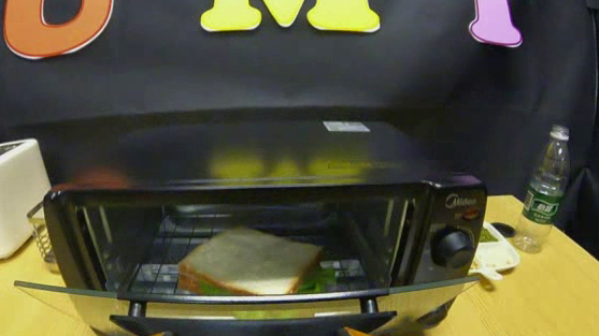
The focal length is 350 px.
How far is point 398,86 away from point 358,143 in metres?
0.344

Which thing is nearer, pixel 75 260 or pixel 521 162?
pixel 75 260

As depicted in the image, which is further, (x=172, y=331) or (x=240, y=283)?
(x=240, y=283)

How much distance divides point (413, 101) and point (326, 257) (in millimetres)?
409

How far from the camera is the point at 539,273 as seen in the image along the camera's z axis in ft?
1.212

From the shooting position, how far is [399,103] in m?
0.602

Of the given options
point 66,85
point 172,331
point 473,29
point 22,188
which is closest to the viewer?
point 172,331

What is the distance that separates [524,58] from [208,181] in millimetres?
752

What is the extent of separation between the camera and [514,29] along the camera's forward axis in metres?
0.582

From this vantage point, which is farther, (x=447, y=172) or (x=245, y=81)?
(x=245, y=81)

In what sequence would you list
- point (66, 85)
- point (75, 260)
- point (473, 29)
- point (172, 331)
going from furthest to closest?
point (473, 29), point (66, 85), point (75, 260), point (172, 331)

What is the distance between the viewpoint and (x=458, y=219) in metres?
0.223

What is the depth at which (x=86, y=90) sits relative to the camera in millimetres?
500

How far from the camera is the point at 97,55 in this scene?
1.603ft

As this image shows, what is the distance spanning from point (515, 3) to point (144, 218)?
2.776ft

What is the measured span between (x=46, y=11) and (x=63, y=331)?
614mm

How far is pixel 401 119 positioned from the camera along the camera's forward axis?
0.611 m

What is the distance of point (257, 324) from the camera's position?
14.0 cm

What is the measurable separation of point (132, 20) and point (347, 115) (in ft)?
1.376

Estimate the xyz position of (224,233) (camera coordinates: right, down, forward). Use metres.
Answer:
(-0.072, 0.071, 0.316)

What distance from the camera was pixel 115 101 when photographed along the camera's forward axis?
516 mm

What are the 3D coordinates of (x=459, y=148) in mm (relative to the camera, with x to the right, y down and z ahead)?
(332, -50, 654)

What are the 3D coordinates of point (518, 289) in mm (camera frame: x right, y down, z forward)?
(283, 163, 342)
